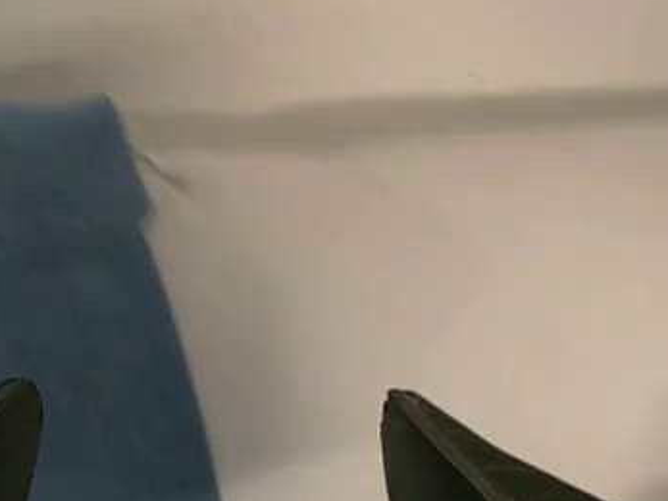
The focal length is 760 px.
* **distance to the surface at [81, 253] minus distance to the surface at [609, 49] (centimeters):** -29.4
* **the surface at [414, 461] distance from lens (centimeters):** 12.2
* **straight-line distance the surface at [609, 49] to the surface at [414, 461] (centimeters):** 44.0
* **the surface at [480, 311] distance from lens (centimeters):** 27.3
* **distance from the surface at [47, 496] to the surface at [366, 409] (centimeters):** 10.3
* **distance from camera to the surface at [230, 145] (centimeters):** 36.0
